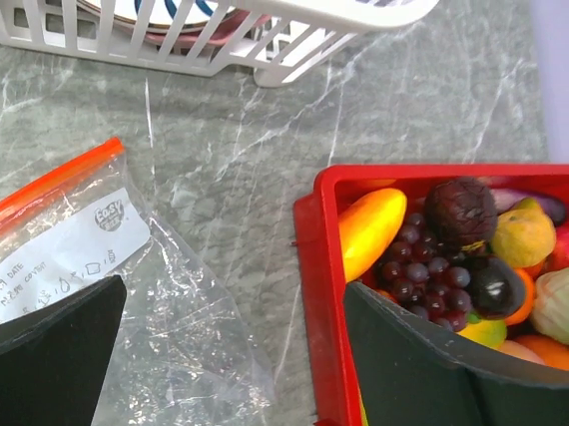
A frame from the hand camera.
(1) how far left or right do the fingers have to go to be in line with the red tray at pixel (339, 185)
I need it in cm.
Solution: Right 8.3 cm
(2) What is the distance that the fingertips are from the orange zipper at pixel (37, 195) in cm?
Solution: 20.3 cm
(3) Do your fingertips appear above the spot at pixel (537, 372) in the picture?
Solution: Yes
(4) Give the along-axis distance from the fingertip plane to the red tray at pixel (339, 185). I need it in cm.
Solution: 17.4 cm
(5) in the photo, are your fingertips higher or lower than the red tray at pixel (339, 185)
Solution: Lower
